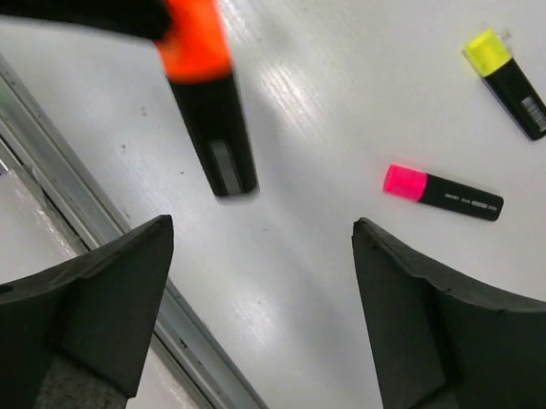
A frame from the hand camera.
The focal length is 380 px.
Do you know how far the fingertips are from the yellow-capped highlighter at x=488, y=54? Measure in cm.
I estimate 28.0 cm.
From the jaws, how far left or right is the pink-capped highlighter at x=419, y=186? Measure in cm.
Around 13.2 cm right.
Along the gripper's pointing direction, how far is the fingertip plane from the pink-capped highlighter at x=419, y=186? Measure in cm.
That'd be 12.7 cm.
